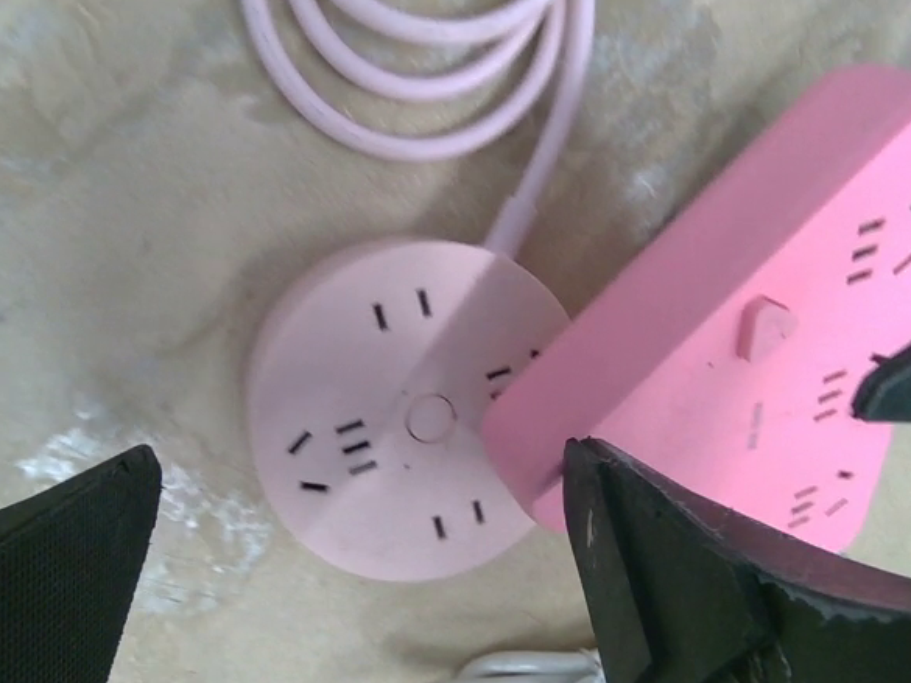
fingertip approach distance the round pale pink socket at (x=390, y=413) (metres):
0.03
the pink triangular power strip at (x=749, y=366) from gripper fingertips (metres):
0.09
